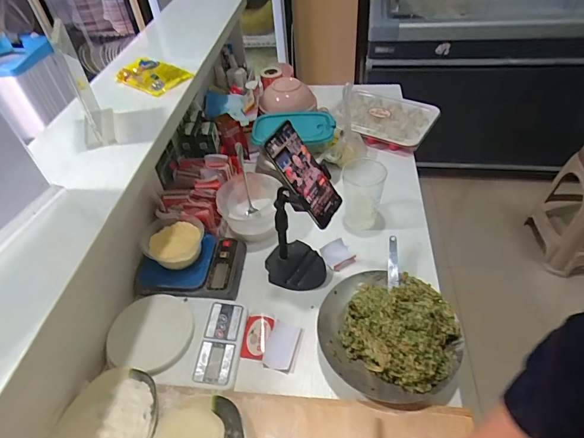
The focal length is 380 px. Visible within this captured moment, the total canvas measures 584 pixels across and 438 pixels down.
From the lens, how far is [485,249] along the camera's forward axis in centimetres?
173.2

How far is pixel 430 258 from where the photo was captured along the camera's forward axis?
761 millimetres

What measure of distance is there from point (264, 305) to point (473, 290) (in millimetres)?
1309

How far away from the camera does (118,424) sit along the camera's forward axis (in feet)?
1.802

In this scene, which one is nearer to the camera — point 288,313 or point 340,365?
point 340,365

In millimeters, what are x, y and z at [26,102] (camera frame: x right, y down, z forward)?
(-1351, -590, 1933)

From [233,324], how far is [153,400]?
0.170 m

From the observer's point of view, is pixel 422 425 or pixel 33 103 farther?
pixel 33 103

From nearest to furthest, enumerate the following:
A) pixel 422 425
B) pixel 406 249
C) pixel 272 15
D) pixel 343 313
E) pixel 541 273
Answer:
pixel 422 425 → pixel 343 313 → pixel 406 249 → pixel 541 273 → pixel 272 15

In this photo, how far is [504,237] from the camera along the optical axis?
1.768 metres

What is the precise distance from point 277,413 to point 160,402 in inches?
7.05

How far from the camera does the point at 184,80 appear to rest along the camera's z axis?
727 millimetres

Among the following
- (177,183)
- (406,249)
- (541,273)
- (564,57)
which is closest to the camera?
(406,249)

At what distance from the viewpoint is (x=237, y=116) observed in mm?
1020

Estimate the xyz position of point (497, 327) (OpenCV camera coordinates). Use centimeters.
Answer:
(89.6, 47.2, 165.6)

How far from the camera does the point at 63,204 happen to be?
49.9 centimetres

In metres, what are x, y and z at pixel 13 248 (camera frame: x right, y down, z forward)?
(-0.336, 0.035, 0.458)

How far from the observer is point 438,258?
1.764 meters

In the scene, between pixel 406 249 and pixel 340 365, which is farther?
pixel 406 249

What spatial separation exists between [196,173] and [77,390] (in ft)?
1.589

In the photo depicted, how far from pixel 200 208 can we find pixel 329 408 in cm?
44.6

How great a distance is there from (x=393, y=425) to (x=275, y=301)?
0.283 meters

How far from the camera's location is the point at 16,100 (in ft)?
6.300
